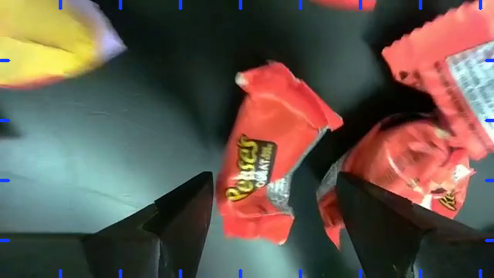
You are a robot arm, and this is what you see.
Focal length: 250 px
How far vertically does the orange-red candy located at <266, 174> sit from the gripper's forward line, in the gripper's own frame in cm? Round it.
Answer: 1cm up
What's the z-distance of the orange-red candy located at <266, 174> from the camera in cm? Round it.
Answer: About 10cm
